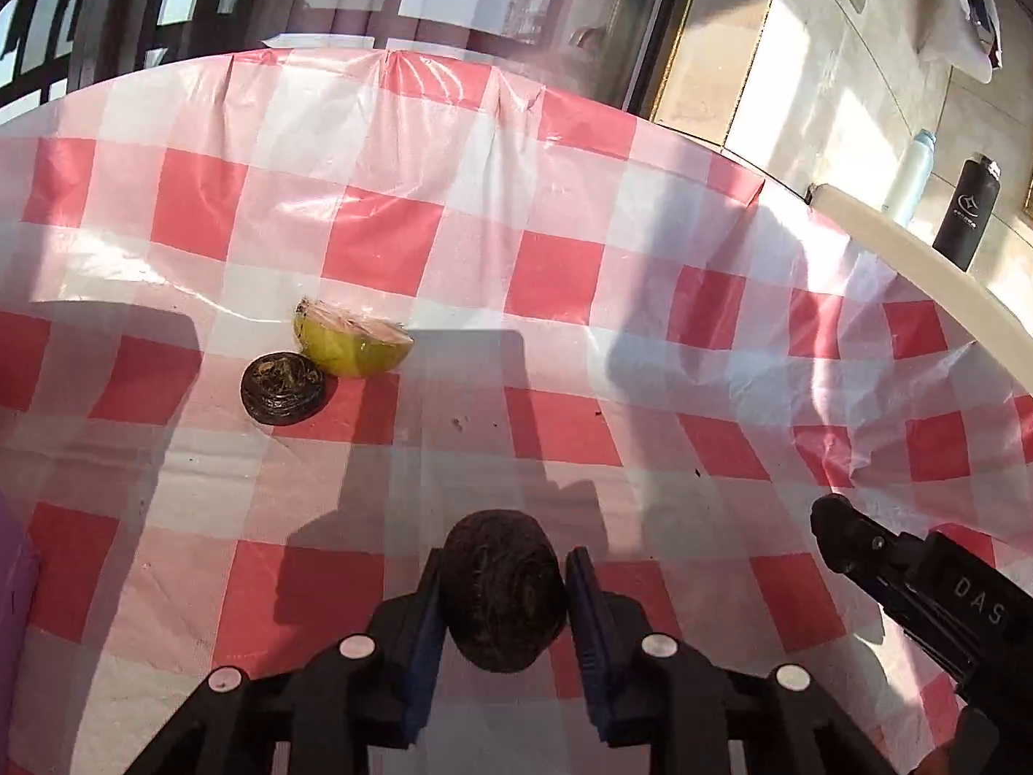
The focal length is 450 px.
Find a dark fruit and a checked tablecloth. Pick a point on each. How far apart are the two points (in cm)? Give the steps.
Dark fruit: pixel (500, 593), depth ≈ 9.8 cm
Checked tablecloth: pixel (397, 250), depth ≈ 22.0 cm
Difference in the image plane ≈ 15.2 cm
Depth difference = 22.0 − 9.8 = 12.2 cm
Distance = √(difference in the image plane² + depth difference²) = √(15.2² + 12.2²) = 19.5 cm
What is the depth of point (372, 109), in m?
0.17
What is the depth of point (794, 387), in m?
0.30
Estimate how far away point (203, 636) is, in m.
0.11
